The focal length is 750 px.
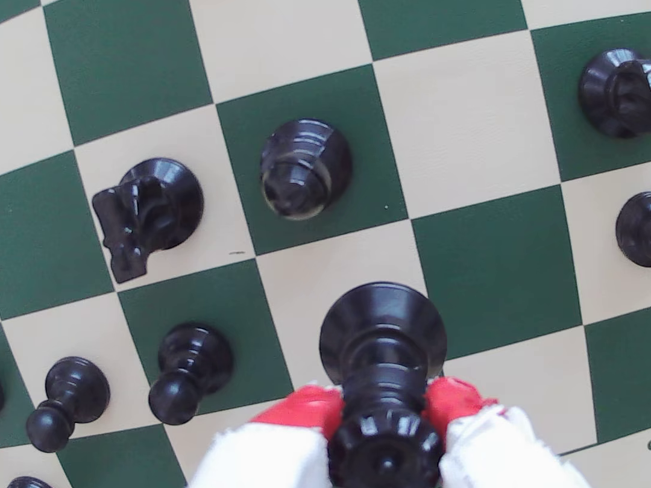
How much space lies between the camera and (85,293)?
0.576ft

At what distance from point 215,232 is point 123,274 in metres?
0.04

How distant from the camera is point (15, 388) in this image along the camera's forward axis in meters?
0.18

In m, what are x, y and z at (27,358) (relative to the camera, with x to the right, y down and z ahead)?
(-0.079, 0.030, 0.180)

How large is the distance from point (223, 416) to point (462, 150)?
87 millimetres

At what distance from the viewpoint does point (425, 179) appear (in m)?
0.17

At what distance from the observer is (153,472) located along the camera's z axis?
18.7cm

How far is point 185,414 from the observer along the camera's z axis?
6.04 inches

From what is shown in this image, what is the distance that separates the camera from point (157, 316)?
0.578 ft

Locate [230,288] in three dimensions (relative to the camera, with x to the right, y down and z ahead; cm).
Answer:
(-2.2, 1.0, 17.4)

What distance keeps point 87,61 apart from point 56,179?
0.03 meters

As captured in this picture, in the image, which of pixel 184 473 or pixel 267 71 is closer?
pixel 267 71

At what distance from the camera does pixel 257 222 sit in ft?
0.56

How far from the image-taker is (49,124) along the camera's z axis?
0.17 m

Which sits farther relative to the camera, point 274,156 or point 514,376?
point 514,376

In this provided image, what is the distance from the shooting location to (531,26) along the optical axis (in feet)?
0.52

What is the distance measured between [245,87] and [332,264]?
0.04 m

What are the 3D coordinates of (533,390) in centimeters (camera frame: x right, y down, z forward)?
(5.2, 3.7, 17.9)

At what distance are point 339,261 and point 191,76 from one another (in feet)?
0.18

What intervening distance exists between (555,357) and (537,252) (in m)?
0.03

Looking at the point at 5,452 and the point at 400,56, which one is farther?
the point at 5,452
